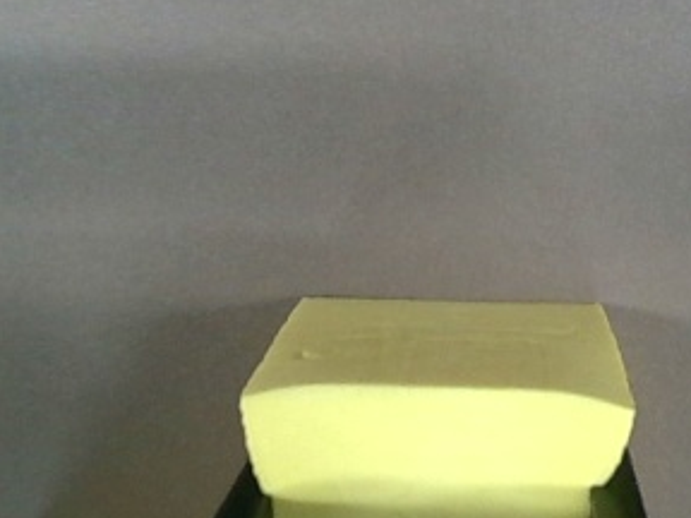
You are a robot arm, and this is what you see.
How much is the distance from pixel 293,483 to pixel 524,404? In centimeters, please. 3.5
Depth of pixel 193,456 from the viewer? In centimeters, please. 21.5
quick q: pixel 389,514 farther from cam than pixel 461,73? Reply YES or NO. NO
